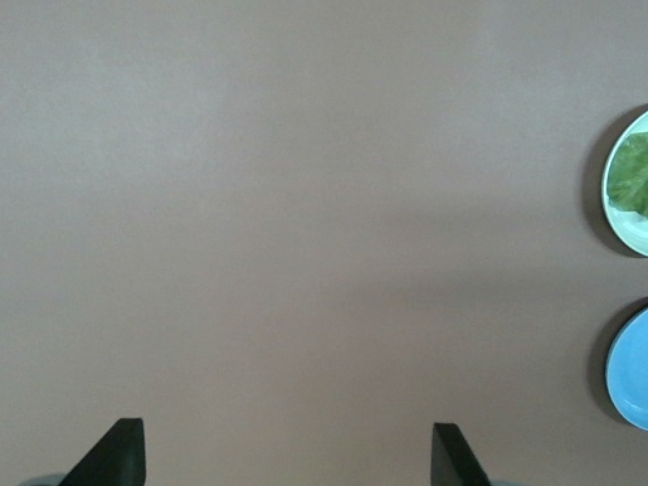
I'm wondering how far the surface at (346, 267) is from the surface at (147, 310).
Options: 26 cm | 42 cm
26 cm
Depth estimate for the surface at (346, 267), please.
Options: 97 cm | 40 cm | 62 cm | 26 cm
62 cm
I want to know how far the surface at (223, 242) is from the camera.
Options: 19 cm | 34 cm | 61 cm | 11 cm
61 cm
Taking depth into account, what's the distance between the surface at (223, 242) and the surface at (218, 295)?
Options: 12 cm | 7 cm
7 cm
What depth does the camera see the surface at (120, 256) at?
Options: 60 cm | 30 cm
60 cm
